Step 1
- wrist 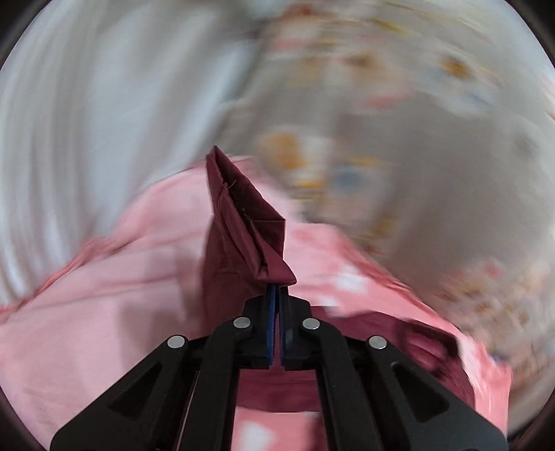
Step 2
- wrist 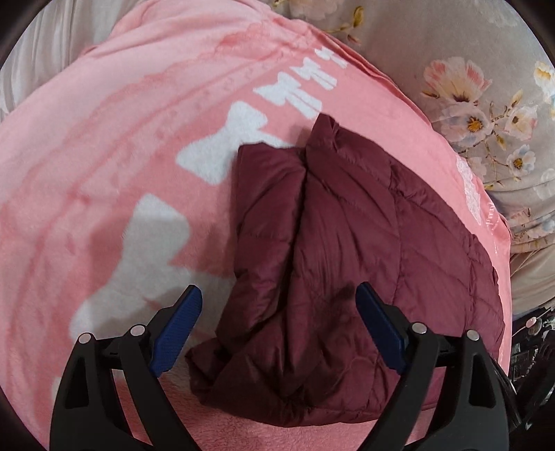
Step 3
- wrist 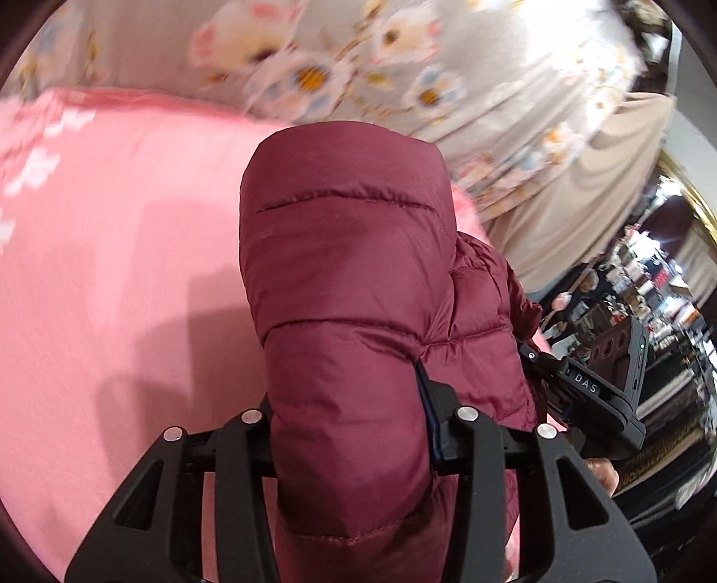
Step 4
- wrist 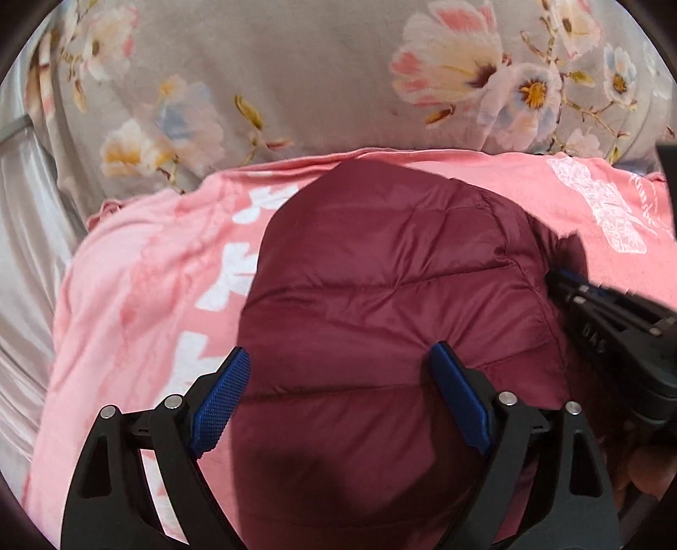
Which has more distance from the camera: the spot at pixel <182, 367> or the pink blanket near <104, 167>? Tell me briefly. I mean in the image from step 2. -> I'd go with the pink blanket near <104, 167>.
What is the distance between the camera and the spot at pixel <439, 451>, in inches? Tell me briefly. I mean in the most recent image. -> Its depth is about 2.9 inches.
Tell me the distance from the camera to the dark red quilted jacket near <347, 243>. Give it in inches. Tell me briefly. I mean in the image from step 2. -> I'd estimate 5.1 inches.
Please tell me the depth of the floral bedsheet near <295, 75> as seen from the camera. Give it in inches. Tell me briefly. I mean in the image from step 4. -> It's roughly 11.0 inches from the lens.
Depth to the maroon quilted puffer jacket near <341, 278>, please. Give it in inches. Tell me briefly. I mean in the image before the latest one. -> Roughly 3.3 inches.
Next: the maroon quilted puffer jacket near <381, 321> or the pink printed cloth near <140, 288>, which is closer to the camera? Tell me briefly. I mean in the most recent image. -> That would be the maroon quilted puffer jacket.
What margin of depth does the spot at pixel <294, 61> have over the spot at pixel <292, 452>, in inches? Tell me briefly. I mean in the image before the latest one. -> Looks like 12.2 inches.
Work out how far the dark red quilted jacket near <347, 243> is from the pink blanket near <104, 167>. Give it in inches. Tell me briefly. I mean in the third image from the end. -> Around 7.4 inches, point to point.
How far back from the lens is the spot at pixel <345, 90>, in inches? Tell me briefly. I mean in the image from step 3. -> Looks like 19.5 inches.
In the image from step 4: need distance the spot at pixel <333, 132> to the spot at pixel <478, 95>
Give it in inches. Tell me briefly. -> ~9.4 inches
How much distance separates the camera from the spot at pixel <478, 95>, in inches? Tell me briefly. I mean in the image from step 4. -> Roughly 11.1 inches from the viewpoint.
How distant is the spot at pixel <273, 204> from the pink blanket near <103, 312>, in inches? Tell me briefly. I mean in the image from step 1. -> Straight line: 14.8 inches.
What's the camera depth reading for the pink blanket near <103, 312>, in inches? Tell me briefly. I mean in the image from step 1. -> Depth: 7.4 inches.
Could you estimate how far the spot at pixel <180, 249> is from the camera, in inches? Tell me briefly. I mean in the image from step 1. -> 11.7 inches or so.
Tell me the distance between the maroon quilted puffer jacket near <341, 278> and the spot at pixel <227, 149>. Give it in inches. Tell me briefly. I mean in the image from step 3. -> Just about 17.1 inches.
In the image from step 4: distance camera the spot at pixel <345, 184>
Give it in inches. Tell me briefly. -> Around 6.7 inches.
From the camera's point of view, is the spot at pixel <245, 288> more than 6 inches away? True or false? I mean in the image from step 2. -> false
